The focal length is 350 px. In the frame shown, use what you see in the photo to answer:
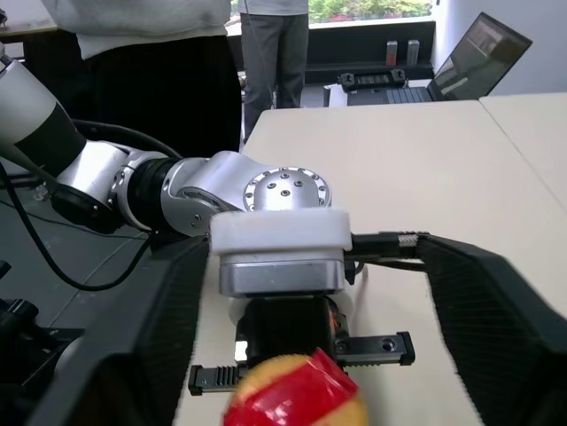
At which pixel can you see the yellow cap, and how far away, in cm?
(297,394), 8.2 cm

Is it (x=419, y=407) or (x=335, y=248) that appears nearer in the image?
(x=335, y=248)

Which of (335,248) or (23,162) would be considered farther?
(23,162)

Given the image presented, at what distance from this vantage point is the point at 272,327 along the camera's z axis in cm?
12.7

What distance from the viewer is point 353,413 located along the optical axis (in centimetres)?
8.1

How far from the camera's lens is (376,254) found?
0.127m

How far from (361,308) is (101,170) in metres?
0.240

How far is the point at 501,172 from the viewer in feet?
1.379

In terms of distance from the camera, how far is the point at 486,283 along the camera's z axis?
0.071 m

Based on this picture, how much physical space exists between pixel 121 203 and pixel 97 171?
1.29 inches

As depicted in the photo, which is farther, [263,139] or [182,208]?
[263,139]

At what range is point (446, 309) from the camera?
8.4 cm

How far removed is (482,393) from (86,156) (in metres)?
0.296

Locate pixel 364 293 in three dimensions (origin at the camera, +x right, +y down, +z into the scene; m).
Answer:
(0.078, 0.070, 0.308)

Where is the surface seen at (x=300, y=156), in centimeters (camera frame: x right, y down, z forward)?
(3.6, -8.6, 52.0)

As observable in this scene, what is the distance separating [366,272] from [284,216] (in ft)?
0.741

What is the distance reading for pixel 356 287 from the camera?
31.4cm

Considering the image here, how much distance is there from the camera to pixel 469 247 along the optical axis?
0.087 m
